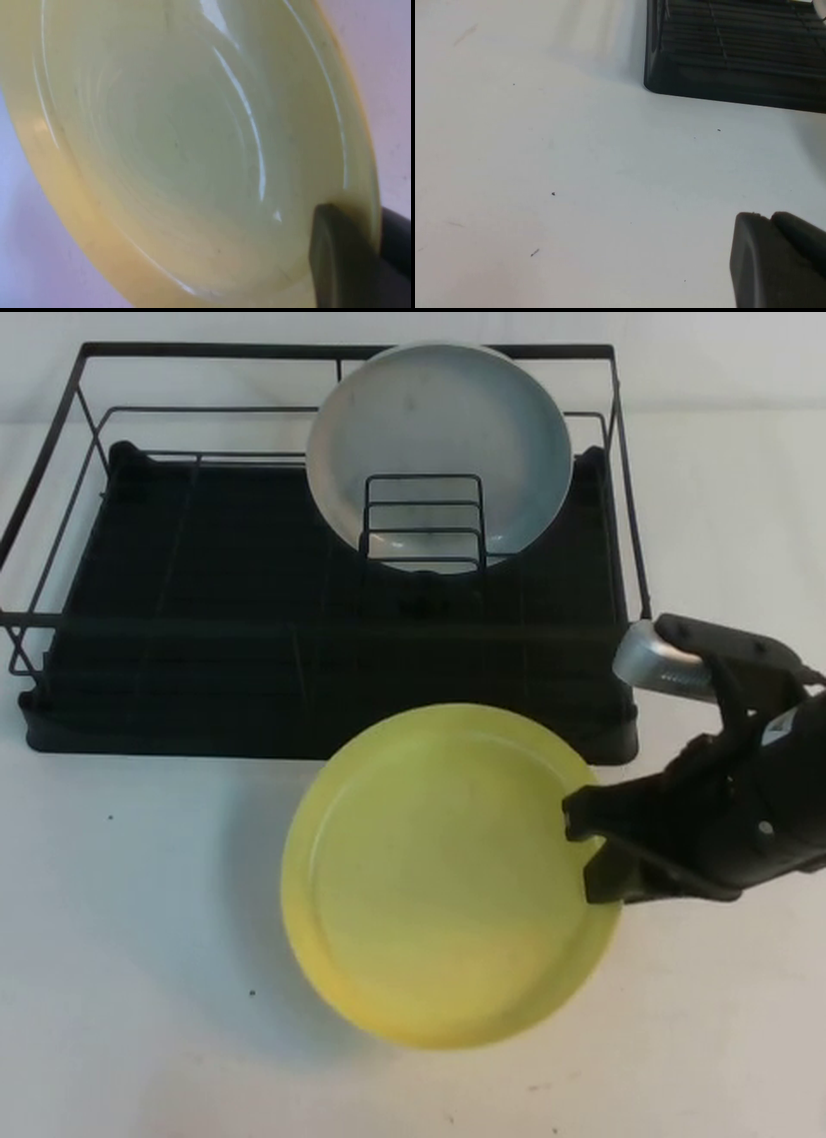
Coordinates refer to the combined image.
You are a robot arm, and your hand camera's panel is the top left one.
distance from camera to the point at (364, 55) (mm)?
The point at (364, 55) sits about 194 mm away.
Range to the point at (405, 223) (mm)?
It's 99 mm away.
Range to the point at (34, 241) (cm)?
Roughly 32.1 cm.
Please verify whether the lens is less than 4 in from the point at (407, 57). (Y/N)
N
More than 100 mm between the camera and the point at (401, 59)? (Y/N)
Y
